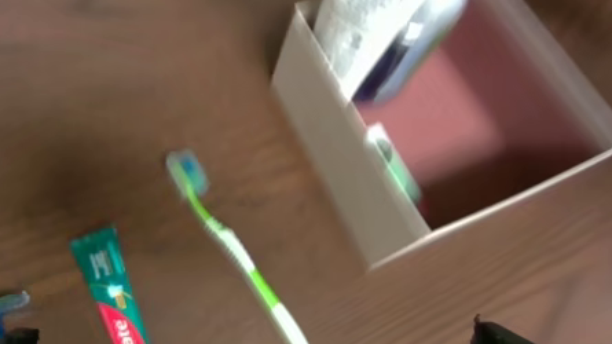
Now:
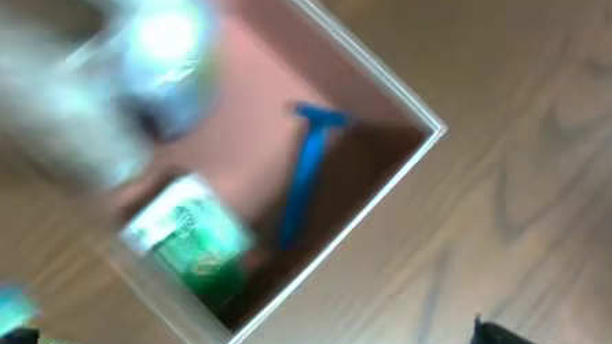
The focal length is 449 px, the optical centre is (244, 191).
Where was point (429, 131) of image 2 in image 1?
[607, 146]
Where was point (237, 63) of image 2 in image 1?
[426, 73]
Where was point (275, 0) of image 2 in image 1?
[495, 23]
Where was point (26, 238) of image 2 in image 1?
[222, 131]
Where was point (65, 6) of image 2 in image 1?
out of view
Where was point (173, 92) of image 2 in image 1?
[414, 45]
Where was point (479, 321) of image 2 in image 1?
out of view
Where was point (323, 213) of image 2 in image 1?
[474, 207]
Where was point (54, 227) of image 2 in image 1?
[247, 132]
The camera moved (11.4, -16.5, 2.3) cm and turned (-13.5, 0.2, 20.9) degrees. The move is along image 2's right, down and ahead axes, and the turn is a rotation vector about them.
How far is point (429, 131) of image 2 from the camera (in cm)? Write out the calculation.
Match in image 1: (607, 146)
Lens distortion: small
Without the rotation = (607, 146) rotated by (13.5, -0.2, -20.9) degrees = (574, -105)
Disparity in y = -105 − 131 = -236 px
Pixels from centre = -105 − 191 = -296 px
Depth = (focal length × move down − pixels from centre × move ahead) / disparity = (449 × (-16.5) − (-296) × 2.3) / (-236) = (-7408.5 − (-680.8)) / (-236) = -6727.7 / (-236) = 28.5 cm
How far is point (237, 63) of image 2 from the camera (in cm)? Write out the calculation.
Match in image 1: (426, 73)
Lens distortion: small
Without the rotation = (426, 73) rotated by (13.5, -0.2, -20.9) degrees = (364, -114)
Disparity in y = -114 − 63 = -177 px
Pixels from centre = -114 − 191 = -305 px
Depth = (focal length × move down − pixels from centre × move ahead) / disparity = (449 × (-16.5) − (-305) × 2.3) / (-177) = (-7408.5 − (-701.5)) / (-177) = -6707 / (-177) = 37.9 cm
